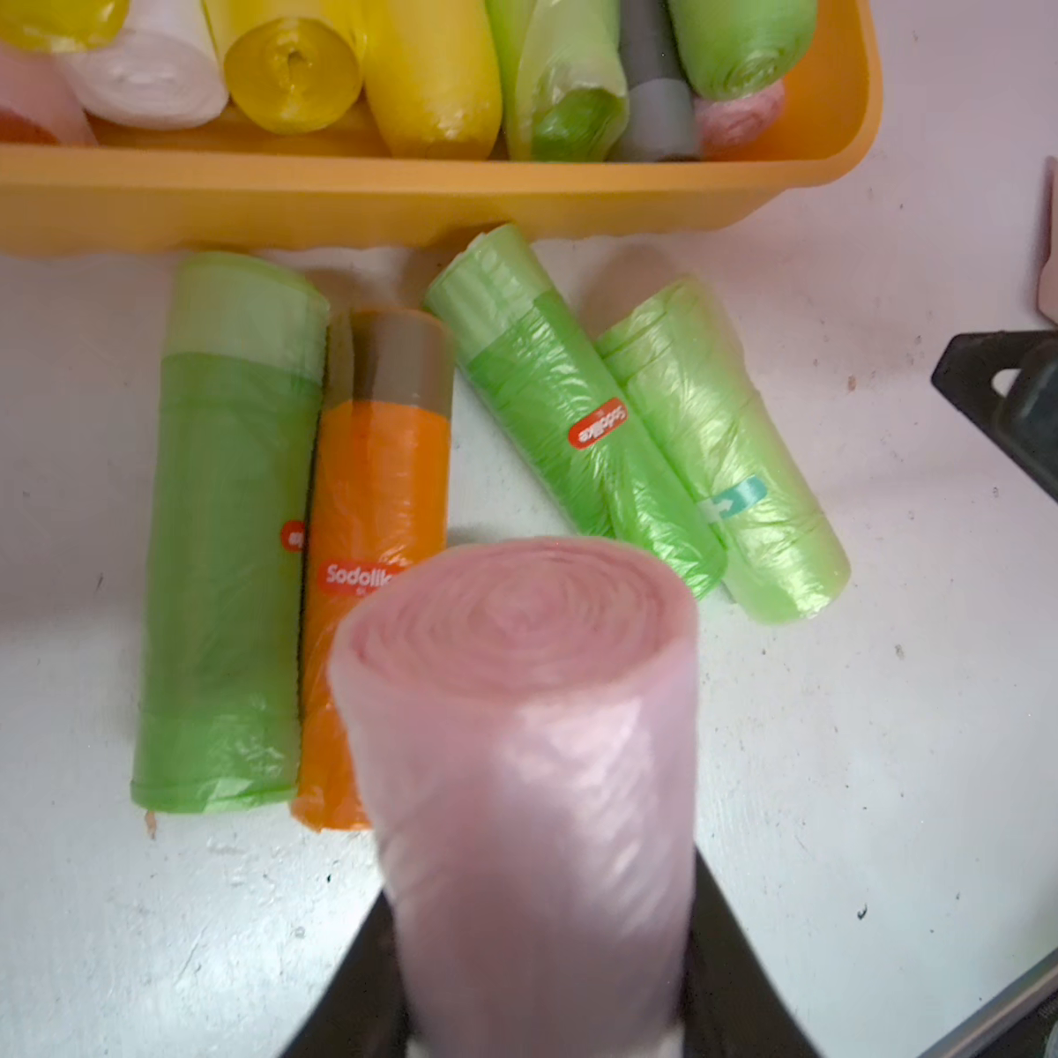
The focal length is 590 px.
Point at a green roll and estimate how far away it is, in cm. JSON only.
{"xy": [230, 531], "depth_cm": 16.7}
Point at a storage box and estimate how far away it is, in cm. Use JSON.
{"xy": [252, 195], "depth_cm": 14.8}
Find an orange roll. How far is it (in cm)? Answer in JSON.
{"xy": [376, 549], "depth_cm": 17.6}
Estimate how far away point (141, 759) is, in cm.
16.2
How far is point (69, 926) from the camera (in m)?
0.174
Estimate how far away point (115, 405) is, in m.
0.190
